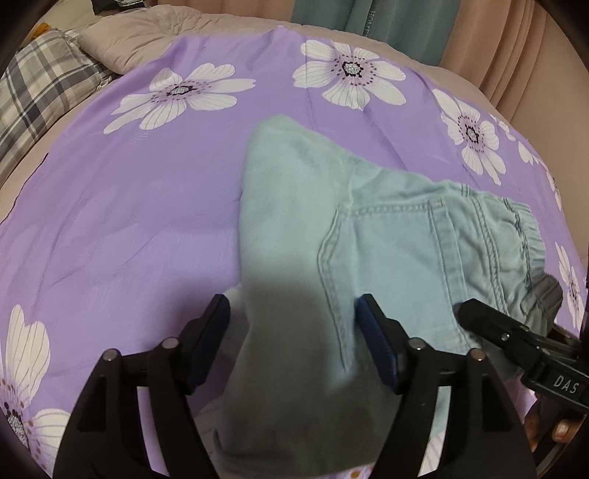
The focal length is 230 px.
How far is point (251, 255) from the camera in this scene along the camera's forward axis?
105mm

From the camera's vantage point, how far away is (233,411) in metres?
0.076

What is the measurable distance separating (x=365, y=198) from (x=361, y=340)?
3.53 inches

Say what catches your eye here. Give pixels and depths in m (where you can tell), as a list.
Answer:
- pants [387, 240]: 0.134 m
- plaid pillow [40, 92]
- stitched back pocket [387, 265]: 0.128 m
- beige quilt [147, 33]

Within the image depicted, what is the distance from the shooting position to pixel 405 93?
32.5 cm

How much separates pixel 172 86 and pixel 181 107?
0.115 meters

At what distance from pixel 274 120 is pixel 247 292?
4.64 inches

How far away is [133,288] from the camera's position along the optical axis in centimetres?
11.3

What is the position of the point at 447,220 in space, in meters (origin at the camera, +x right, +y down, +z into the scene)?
(0.106, -0.015, 0.132)

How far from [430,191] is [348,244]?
0.264 feet

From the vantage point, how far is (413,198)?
0.468 feet

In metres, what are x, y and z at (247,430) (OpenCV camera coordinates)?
(-0.021, 0.083, 0.071)

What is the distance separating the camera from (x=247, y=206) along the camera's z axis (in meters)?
0.117

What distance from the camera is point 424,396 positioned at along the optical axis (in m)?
0.045

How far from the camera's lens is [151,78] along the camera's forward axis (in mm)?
272

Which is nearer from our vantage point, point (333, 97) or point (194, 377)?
point (194, 377)

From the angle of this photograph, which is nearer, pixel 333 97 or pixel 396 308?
pixel 396 308

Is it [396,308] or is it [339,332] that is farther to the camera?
[396,308]
